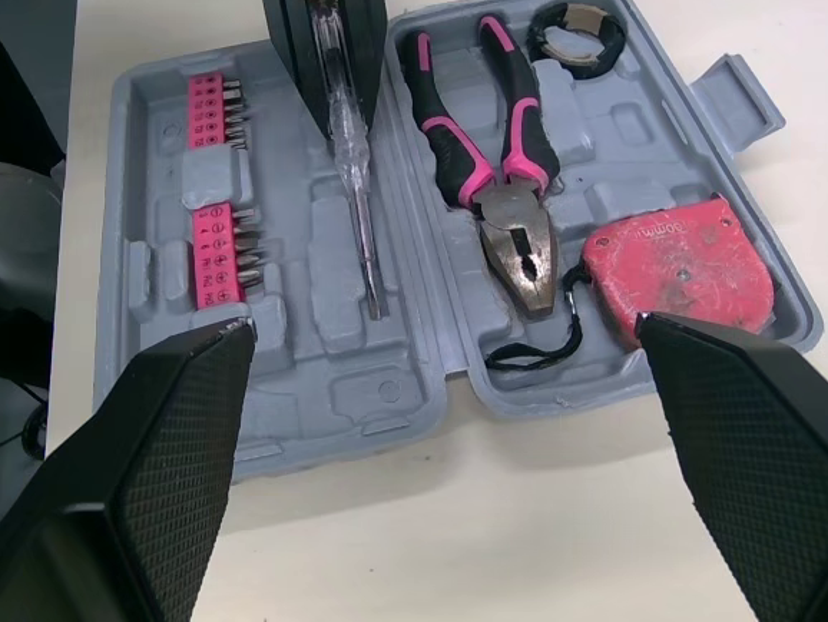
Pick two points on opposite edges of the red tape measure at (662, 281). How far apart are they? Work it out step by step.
Actual size ≈ 6.0 cm
Endpoints: (600, 296), (760, 258)
Apparent size = √((760 − 600)² + (296 − 258)²) = 164 px
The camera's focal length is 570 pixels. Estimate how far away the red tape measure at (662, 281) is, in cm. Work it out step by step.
Distance = focal length × actual size / apparent size = 570 × 6.0 / 164 = 20.9 cm
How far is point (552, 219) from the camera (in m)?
0.218
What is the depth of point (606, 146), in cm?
24.3
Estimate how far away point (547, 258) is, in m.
0.205
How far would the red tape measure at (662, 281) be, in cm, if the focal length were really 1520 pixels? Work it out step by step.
Distance = focal length × actual size / apparent size = 1520 × 6.0 / 164 = 55.6 cm
